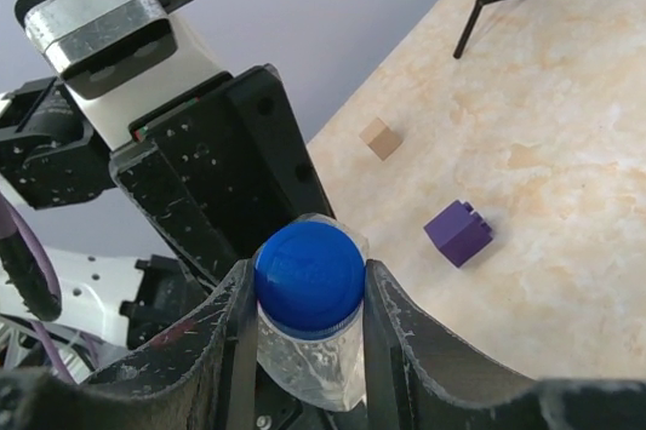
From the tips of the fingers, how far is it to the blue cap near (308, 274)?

16 mm

